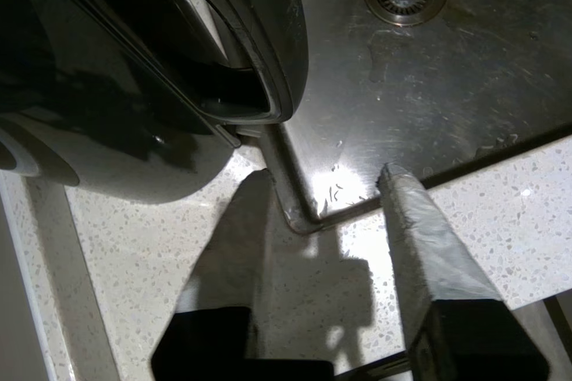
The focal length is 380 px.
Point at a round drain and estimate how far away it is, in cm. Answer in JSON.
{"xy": [404, 4], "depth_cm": 54.1}
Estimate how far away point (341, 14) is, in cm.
54.6
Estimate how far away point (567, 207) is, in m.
0.270
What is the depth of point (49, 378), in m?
0.238
